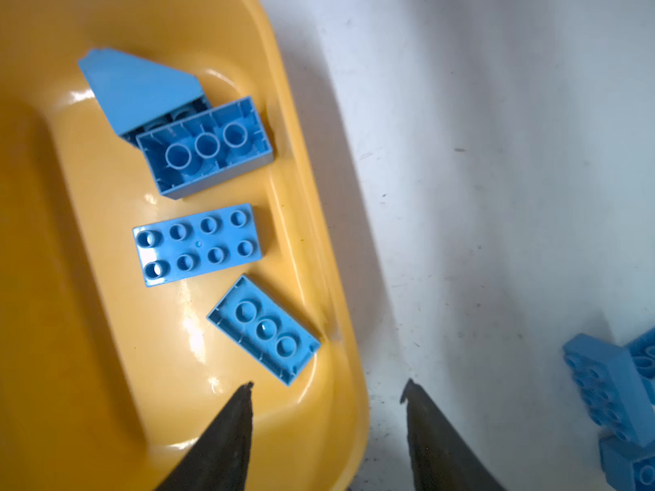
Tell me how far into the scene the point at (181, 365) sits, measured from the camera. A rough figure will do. It's roughly 18 centimetres from the lens.
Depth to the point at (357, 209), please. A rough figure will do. Roughly 19 centimetres.
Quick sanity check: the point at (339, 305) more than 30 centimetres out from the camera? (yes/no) No.
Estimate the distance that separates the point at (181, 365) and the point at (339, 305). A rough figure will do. ~12 centimetres
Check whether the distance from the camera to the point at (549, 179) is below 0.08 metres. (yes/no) No.
